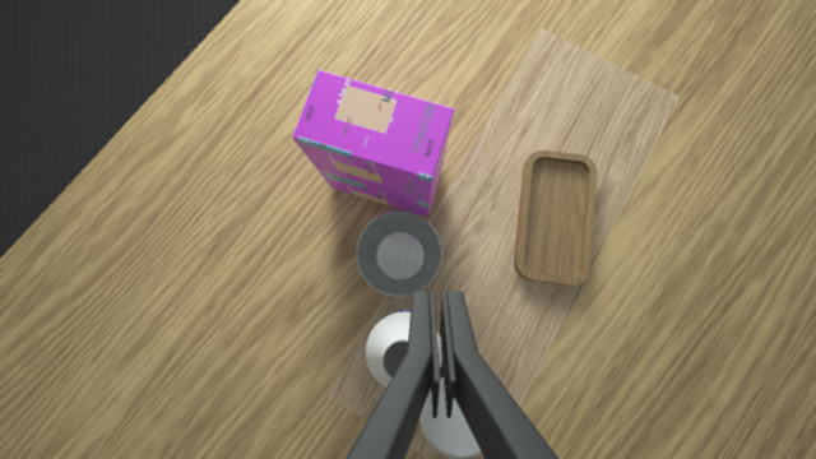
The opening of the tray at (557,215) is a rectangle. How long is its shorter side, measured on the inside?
~0.069 m

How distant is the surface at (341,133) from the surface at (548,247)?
~0.289 m

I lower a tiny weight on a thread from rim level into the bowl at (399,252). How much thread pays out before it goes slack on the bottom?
~0.033 m

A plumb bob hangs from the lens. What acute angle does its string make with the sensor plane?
~81 deg

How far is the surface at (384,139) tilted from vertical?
~90 deg

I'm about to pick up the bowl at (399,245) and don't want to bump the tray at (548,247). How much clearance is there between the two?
~0.091 m

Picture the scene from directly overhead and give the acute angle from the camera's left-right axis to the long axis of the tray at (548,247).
~82 deg

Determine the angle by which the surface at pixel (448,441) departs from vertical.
~90 deg

